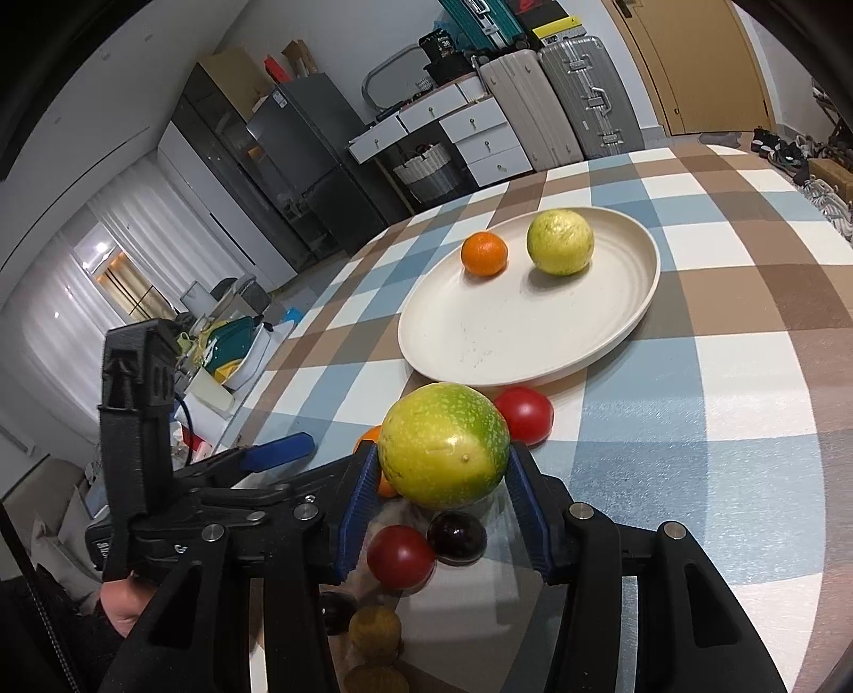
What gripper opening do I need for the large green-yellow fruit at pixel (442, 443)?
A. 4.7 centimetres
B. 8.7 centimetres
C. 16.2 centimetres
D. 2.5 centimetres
A
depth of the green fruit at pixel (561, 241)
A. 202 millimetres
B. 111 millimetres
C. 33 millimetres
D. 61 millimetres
A
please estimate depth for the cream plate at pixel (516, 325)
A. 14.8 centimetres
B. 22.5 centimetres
B
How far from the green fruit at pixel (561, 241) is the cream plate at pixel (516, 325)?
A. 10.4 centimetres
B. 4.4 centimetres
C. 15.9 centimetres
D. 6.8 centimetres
D
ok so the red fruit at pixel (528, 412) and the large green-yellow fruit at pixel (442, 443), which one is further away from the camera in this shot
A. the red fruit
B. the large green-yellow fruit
A
